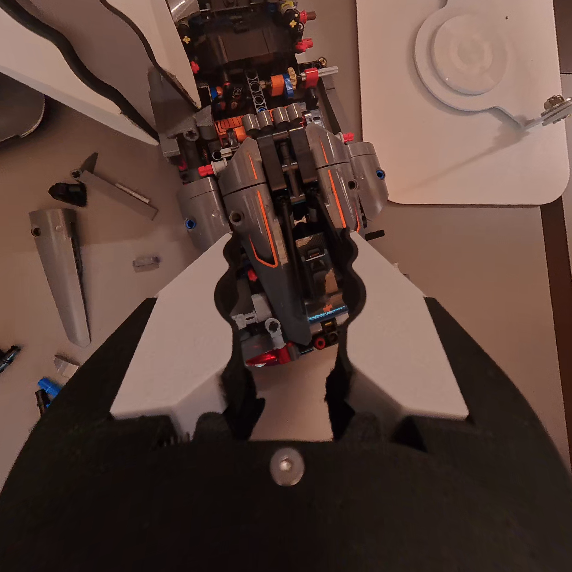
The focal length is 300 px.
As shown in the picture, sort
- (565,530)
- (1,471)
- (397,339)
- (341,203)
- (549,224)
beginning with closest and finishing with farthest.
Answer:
1. (565,530)
2. (397,339)
3. (341,203)
4. (1,471)
5. (549,224)

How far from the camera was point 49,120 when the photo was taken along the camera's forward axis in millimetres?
188

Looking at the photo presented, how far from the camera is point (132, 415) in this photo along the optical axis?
0.06 m

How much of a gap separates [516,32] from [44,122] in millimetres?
359

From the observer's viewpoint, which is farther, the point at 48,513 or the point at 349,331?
the point at 349,331

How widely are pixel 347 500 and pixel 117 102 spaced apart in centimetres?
15.5

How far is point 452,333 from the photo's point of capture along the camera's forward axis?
0.264ft

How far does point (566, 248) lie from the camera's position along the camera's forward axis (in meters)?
0.23

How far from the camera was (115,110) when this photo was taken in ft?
0.40

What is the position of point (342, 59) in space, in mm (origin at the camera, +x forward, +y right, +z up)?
(209, 43, 172)

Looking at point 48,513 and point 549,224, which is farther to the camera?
point 549,224

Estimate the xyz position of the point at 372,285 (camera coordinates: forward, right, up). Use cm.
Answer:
(9.7, 2.9, 0.1)

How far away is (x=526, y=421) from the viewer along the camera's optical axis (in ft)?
0.20

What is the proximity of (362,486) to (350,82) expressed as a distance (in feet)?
0.81

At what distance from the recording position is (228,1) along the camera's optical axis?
0.493ft

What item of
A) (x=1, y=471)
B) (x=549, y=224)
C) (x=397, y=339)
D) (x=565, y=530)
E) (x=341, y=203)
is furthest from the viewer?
(x=549, y=224)

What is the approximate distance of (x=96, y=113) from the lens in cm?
12.2

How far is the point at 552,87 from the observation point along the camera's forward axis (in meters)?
0.22

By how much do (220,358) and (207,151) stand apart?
12.7 cm

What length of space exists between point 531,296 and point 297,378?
18.8 centimetres

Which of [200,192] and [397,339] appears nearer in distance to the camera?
[397,339]

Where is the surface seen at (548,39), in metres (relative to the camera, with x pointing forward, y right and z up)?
(0.222, 0.215, 0.202)
